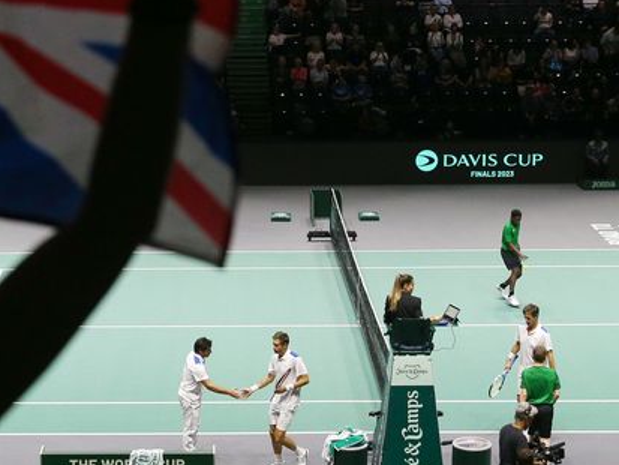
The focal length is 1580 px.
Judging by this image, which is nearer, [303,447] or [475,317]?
[303,447]

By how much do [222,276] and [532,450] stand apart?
11701 millimetres

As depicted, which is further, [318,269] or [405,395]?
[318,269]

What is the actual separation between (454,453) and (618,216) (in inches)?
637

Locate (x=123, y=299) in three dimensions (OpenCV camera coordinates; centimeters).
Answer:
(-308, 111, 2619)

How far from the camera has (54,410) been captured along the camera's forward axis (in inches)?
822

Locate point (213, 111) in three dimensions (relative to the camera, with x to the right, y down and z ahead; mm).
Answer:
(-134, -169, 2221)

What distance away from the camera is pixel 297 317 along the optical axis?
25.2m

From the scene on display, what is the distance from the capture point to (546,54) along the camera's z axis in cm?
3822

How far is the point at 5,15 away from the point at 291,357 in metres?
16.4

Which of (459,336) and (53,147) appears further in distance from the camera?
(459,336)

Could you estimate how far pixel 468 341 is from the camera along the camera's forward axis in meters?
24.3

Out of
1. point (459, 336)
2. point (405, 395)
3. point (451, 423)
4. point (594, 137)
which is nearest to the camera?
point (405, 395)

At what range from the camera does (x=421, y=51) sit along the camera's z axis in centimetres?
3857

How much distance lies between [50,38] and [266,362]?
20466mm

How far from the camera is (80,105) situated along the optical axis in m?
2.45

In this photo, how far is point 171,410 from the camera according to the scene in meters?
20.9

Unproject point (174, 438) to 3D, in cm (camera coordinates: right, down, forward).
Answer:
(-169, 259, 1983)

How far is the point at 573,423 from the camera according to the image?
20804 mm

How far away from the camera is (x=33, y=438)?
19642 mm

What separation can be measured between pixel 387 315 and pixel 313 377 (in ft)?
6.04

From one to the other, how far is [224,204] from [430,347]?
15508 mm

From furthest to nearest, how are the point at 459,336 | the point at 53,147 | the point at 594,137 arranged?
the point at 594,137 > the point at 459,336 > the point at 53,147
